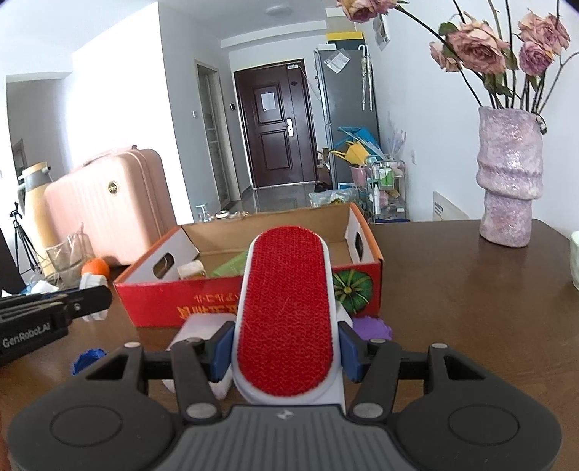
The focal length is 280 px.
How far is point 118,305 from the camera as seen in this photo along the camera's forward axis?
403mm

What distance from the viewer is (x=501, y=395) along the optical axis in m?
0.048

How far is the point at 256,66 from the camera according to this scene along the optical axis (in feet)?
13.429

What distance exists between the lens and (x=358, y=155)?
2.467m

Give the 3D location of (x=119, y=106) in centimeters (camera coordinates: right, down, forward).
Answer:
(-181.6, -143.6, 244.1)

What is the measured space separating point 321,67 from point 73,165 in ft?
10.357

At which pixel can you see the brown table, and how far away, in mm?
(456,309), 288 mm

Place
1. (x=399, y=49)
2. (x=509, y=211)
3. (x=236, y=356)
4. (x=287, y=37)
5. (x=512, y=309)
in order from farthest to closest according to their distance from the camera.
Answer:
(x=287, y=37) → (x=399, y=49) → (x=509, y=211) → (x=512, y=309) → (x=236, y=356)

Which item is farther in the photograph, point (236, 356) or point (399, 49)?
point (399, 49)

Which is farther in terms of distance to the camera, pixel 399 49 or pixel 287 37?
pixel 287 37

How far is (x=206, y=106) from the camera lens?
3466 mm

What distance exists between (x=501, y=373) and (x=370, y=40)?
115.13 inches

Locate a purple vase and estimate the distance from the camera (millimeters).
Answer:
[510, 184], 355 millimeters

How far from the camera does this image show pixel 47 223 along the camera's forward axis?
1.736 ft

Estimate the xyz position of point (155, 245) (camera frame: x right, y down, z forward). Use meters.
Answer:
(-0.219, 0.014, 0.428)

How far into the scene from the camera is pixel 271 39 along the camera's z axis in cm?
382.8

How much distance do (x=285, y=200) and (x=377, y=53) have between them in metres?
2.353

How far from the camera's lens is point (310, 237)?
0.179 meters

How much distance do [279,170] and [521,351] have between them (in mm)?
4764
